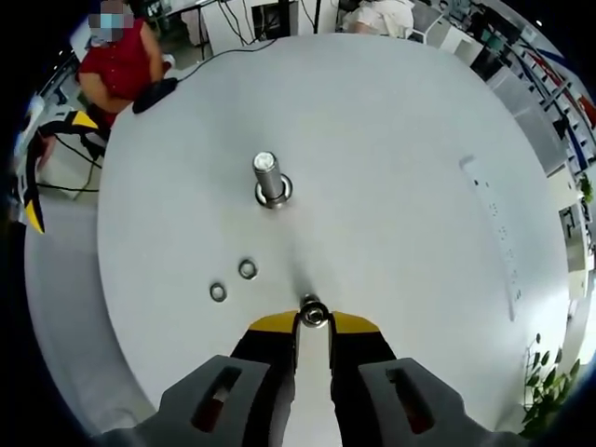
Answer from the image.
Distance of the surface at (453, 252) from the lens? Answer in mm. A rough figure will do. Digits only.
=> 191
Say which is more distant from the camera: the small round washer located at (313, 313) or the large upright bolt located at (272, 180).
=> large upright bolt
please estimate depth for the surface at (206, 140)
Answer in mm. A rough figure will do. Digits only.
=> 219
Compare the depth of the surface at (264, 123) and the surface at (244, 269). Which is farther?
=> surface at (264, 123)
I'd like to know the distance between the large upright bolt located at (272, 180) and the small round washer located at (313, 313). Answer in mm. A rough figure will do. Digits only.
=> 103
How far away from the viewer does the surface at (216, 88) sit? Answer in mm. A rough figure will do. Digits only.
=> 247
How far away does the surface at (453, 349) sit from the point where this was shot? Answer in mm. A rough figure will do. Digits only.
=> 162
